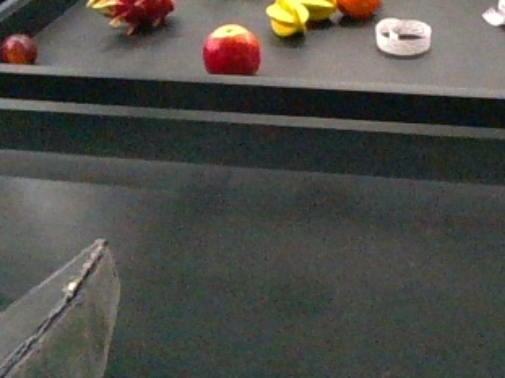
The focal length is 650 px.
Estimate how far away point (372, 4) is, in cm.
128.0
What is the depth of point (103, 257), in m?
0.096
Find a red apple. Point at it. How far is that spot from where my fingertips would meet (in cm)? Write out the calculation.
Where the fingertips would meet: at (368, 256), depth ≈ 10.0 cm
Red apple: at (221, 51), depth ≈ 103.2 cm
Forward = object depth − fingertip depth = 103.2 − 10.0 = 93.2 cm
Right of the fingertips ≈ -16.1 cm
Down from the fingertips ≈ -11.9 cm
Total distance = √(forward² + right² + down²) = √(93.2² + (-16.1)² + (-11.9)²) = 95.3 cm
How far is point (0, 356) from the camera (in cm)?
7.3
